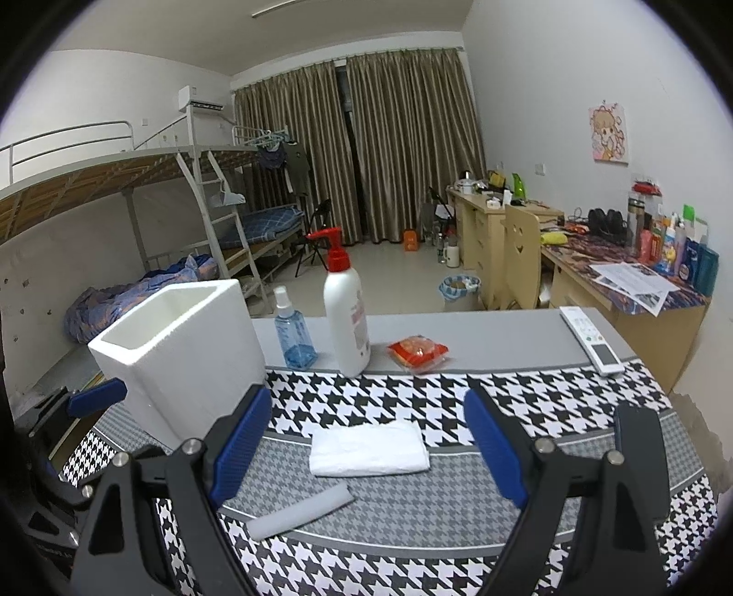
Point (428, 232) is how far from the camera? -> 3.352 m.
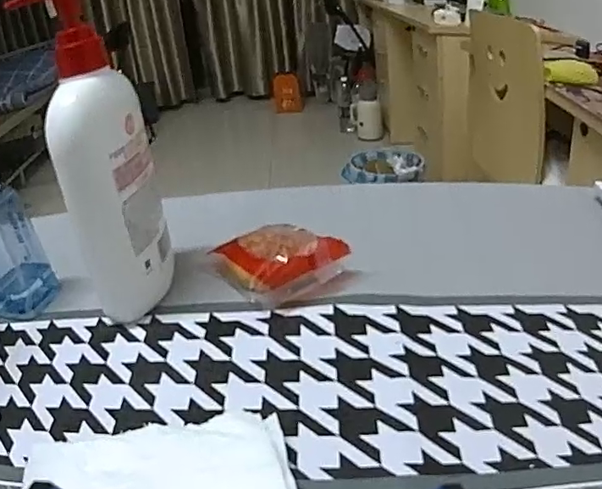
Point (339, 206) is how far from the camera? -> 0.404 m.
